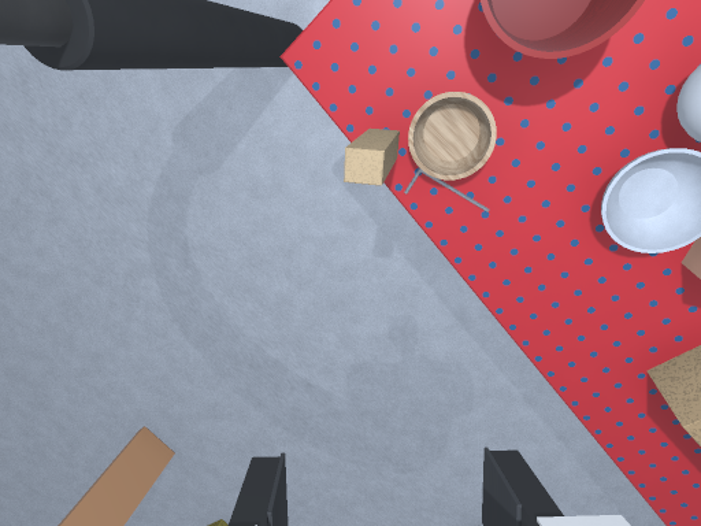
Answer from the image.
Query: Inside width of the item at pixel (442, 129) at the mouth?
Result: 0.062 metres.
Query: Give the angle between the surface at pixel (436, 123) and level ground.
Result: 1°.
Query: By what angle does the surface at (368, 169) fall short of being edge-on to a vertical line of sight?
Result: 90°.
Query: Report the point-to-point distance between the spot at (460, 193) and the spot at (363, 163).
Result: 0.131 metres.
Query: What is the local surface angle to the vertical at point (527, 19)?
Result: 90°.
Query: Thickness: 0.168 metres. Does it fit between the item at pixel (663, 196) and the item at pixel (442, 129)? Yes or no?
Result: No.
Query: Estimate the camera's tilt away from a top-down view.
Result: 28°.
